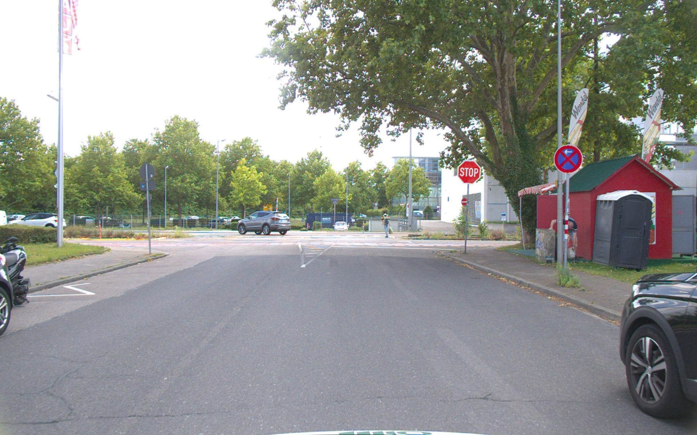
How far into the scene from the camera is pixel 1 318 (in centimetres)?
746

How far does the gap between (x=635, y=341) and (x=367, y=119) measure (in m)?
24.7

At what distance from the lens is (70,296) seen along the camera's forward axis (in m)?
11.3

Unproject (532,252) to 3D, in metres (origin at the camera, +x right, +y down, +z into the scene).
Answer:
(6.36, 1.33, 20.98)

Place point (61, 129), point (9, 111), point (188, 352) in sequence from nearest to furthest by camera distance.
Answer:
point (188, 352) → point (61, 129) → point (9, 111)

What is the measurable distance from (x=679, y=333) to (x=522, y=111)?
20.9m

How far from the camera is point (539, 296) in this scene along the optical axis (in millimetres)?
11573

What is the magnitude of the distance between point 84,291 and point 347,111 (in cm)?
1614

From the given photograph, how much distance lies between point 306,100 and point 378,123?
3.76 meters

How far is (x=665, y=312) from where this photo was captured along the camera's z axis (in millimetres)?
4598

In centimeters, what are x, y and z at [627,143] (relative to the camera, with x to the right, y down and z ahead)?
(1109, -274, 2381)

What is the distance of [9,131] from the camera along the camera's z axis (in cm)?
7172

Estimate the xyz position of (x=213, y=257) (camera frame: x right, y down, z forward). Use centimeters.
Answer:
(-493, 146, 2056)

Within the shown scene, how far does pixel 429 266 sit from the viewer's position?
17.7 meters

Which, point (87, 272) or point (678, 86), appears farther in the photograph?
point (678, 86)

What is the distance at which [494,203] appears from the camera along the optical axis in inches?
2407

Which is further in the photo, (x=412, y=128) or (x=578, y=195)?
(x=412, y=128)

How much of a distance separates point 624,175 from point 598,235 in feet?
6.37

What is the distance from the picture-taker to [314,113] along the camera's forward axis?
84.7 feet

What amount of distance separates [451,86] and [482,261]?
17.2 metres

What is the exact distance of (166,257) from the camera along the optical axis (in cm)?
2131

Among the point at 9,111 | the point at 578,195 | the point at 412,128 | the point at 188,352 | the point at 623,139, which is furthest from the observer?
the point at 9,111
